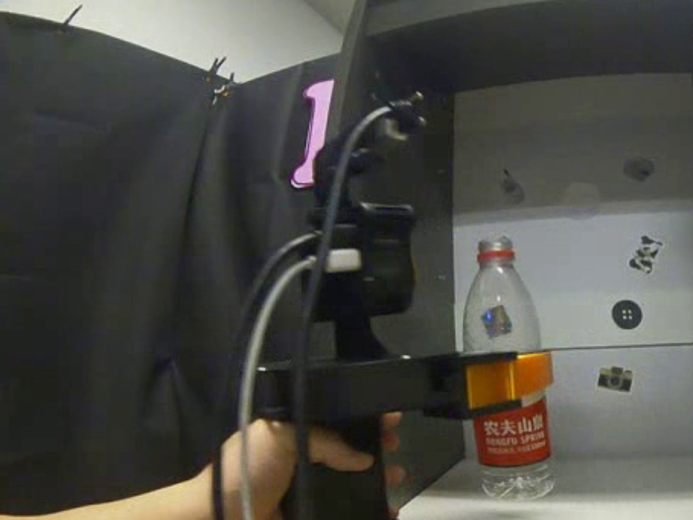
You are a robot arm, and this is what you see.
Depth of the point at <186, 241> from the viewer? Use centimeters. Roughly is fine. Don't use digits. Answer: one hundred twenty-seven centimetres
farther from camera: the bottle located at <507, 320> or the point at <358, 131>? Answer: the bottle located at <507, 320>
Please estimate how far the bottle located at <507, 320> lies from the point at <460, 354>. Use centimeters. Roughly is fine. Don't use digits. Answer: eleven centimetres
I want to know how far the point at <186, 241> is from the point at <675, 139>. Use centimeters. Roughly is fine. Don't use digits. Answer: one hundred thirteen centimetres
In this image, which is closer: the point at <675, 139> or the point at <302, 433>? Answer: the point at <302, 433>
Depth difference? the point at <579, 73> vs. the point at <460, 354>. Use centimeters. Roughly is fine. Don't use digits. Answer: thirty-six centimetres
